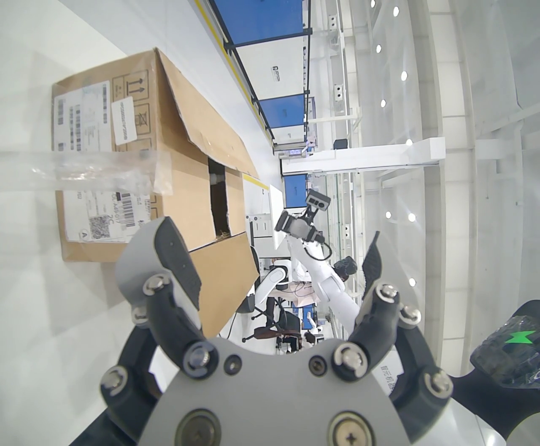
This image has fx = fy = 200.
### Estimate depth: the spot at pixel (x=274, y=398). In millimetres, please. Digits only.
50

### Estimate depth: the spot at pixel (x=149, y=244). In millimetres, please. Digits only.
84

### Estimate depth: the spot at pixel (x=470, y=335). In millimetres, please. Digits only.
4204

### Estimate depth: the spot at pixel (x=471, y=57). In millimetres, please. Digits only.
3501

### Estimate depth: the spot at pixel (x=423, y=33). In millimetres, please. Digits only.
4040

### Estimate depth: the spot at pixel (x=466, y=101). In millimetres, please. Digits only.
3841

